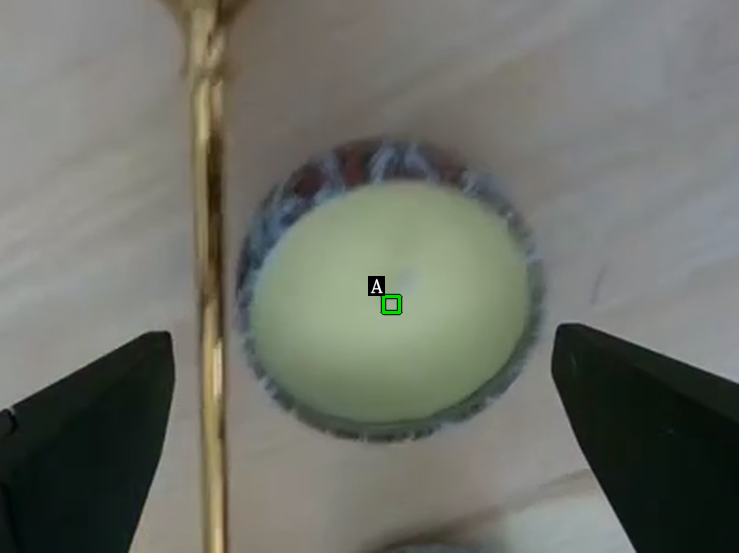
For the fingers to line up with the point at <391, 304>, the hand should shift 0.7 centimeters to the right.
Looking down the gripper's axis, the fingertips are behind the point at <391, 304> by 1.0 centimeters.
